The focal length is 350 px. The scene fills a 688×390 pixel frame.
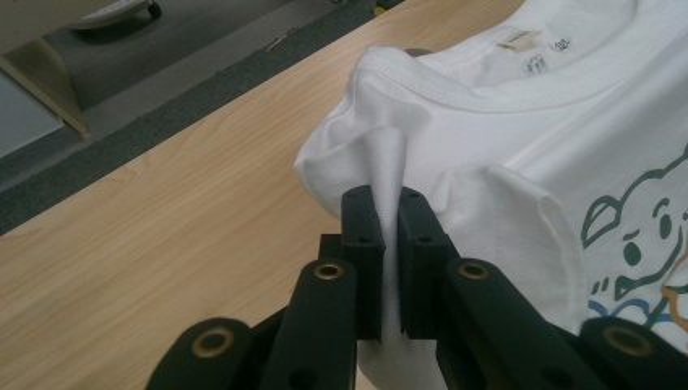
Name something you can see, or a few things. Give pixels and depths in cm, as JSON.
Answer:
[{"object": "sewn neck label", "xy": [520, 38], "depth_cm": 14.9}]

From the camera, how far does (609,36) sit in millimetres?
143

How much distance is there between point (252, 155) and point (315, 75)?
3.95 inches

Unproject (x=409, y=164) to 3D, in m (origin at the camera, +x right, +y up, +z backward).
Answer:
(0.019, 0.009, -0.104)

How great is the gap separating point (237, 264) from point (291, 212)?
0.051 meters

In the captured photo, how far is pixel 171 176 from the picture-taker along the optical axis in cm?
29.0

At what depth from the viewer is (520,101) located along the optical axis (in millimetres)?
115

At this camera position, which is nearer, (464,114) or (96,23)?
(464,114)

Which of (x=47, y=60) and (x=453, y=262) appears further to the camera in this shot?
(x=47, y=60)

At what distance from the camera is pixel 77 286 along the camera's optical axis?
24.8cm

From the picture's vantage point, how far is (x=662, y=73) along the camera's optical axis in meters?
0.118

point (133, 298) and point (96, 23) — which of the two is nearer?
point (133, 298)

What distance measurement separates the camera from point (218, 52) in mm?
1389

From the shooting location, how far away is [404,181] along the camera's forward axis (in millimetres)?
101

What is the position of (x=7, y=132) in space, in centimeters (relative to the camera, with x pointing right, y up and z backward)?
(-108.0, 20.1, -112.1)

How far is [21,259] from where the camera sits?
0.880 feet

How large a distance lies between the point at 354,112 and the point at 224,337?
7.9cm

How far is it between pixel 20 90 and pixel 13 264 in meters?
1.154
